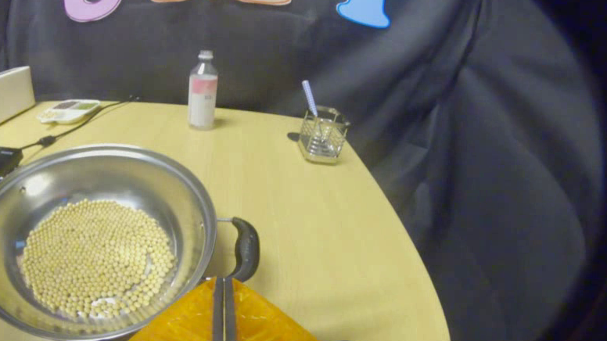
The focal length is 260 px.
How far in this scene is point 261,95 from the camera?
27.33 inches

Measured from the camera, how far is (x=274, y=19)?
548mm

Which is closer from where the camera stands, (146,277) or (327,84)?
(146,277)

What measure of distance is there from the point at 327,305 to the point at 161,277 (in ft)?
0.576

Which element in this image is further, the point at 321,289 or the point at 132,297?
the point at 321,289

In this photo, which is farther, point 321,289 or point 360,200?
point 360,200

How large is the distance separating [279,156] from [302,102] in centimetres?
30.1

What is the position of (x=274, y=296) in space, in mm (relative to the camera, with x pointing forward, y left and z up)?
(231, 21, -145)

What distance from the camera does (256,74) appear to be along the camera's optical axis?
0.650m

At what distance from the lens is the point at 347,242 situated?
1.096 feet

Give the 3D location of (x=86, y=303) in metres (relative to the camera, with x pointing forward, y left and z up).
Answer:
(0.137, 0.187, -0.143)

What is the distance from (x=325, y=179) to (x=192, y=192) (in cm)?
27.7

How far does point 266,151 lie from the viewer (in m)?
0.513

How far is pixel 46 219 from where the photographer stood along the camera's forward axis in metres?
0.185

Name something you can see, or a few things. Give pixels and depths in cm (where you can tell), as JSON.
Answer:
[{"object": "straw", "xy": [310, 98], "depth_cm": 53.3}, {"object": "white box", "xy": [0, 95]}, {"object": "bottle", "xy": [202, 91], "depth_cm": 48.1}, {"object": "small divided dish", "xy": [69, 112], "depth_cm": 42.8}]

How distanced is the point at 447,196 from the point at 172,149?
831 millimetres

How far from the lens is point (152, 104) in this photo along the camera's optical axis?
0.623 metres

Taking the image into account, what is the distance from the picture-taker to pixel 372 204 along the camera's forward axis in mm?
433
